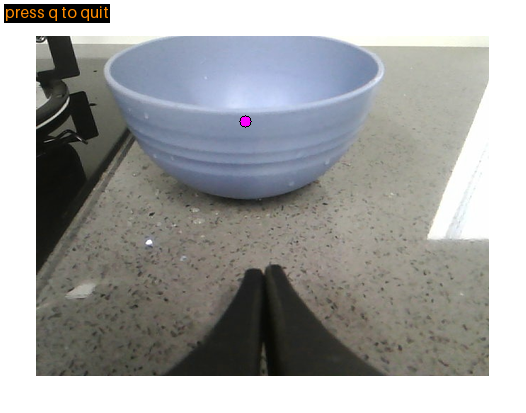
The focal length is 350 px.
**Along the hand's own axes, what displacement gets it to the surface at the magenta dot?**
0.8 cm left, 5.1 cm up, 4.3 cm forward.

